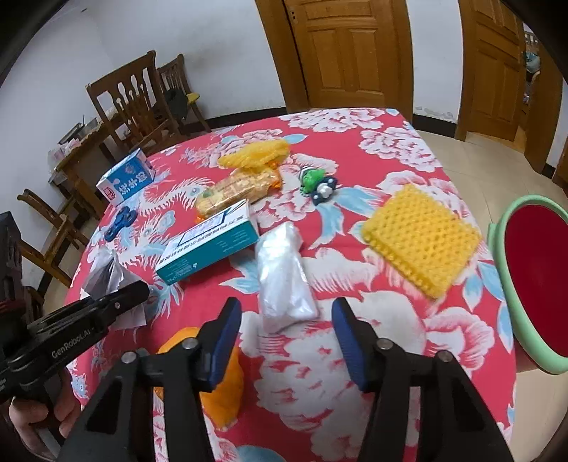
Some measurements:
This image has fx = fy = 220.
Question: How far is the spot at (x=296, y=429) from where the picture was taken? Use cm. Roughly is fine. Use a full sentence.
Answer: The distance between the lens and the spot at (x=296, y=429) is 10 cm.

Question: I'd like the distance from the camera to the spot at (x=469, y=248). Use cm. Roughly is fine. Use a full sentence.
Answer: The spot at (x=469, y=248) sits 12 cm from the camera.

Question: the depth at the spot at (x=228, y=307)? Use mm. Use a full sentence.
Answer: The depth of the spot at (x=228, y=307) is 105 mm.

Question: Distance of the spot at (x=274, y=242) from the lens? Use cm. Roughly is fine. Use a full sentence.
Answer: From the viewpoint of this photo, the spot at (x=274, y=242) is 15 cm away.

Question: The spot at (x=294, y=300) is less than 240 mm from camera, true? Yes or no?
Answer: Yes

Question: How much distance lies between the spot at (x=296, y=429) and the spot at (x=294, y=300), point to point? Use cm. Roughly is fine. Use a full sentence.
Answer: The distance separating the spot at (x=296, y=429) and the spot at (x=294, y=300) is roughly 8 cm.

